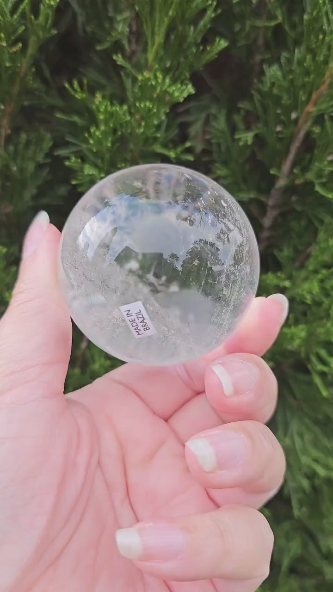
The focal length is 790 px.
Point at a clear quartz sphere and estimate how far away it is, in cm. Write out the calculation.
Position in the image: (157, 264)
Edge pixels: (148, 164), (166, 363)
Size in the image = √((166 - 148)² + (363 - 164)²) = 200 px
Physical size ≈ 5.8 cm
Distance = focal length · physical size / size in the image = 790 · 5.8 / 200 = 22.9 cm
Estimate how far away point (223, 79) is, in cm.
31.6
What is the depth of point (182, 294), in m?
0.225
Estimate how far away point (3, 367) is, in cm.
25.0
